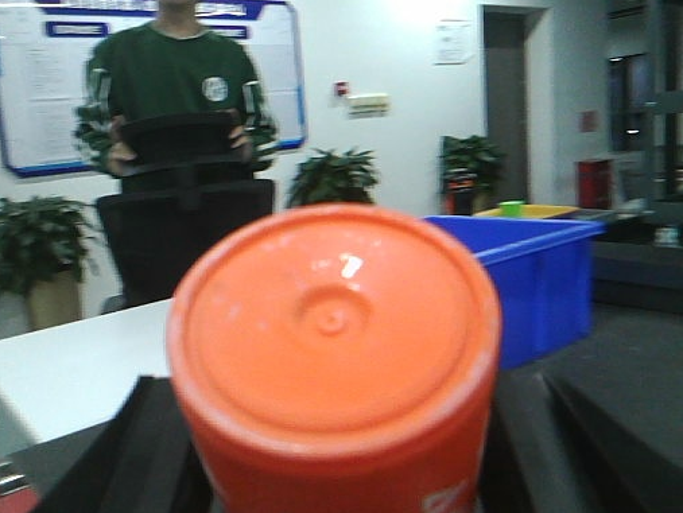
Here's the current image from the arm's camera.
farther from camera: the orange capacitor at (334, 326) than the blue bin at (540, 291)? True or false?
False.
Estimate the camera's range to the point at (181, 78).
Looks like 174.7cm.
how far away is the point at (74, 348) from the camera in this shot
That's 121.5cm.
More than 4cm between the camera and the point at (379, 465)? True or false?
True.
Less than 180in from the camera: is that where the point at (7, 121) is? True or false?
True.
